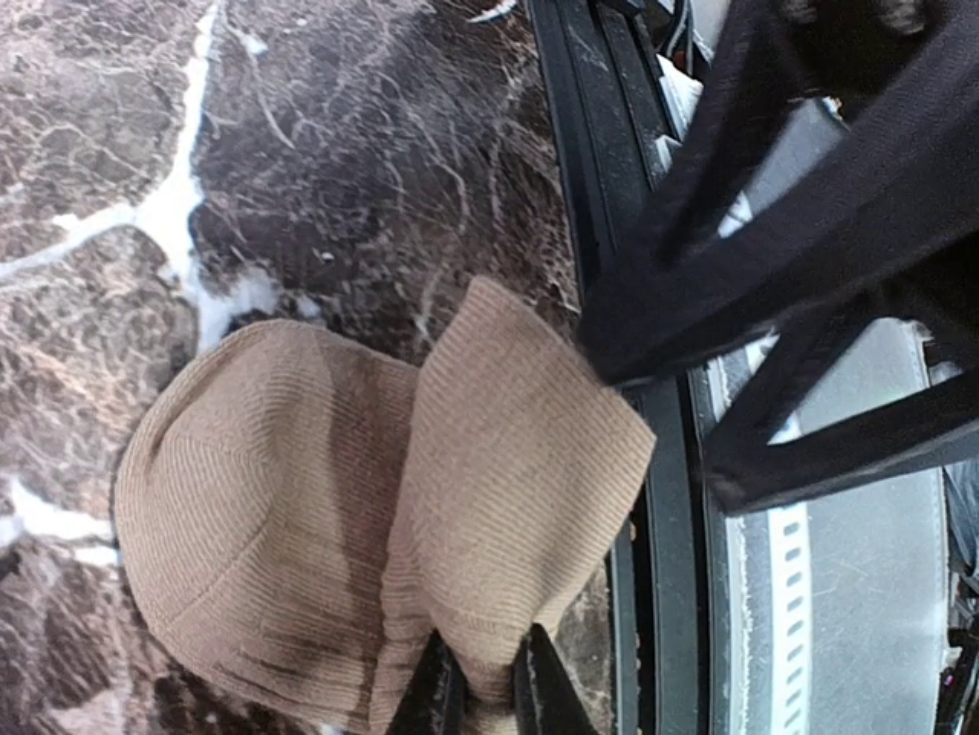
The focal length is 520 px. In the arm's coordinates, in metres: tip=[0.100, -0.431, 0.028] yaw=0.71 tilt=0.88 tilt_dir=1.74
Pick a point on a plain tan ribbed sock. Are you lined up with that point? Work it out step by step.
Plain tan ribbed sock: pixel (528, 455)
Going straight down, the gripper lands at: (451, 635)
Error right in the picture: about -0.008 m (measured parallel to the ground, though from here the point appears right of the landing spot)
Error up in the picture: about 0.034 m
Picture right, in the arm's axes = (cos(yaw), sin(yaw)) = (cos(0.71), sin(0.71)) = (0.758, 0.652)
Picture up, in the arm's axes = (-sin(yaw), cos(yaw)) = (-0.652, 0.758)
Move = error right * picture right + error up * picture up = -0.008 * (0.758, 0.652) + 0.034 * (-0.652, 0.758) = (-0.028, 0.021) m
Target = tip + move = (0.100, -0.431) + (-0.028, 0.021) = (0.072, -0.410) m
Distance to move = sqrt((-0.028)^2 + 0.021^2) = 0.035 m
Lined up (within 0.02 m)? 0.035 >= 0.02, so no
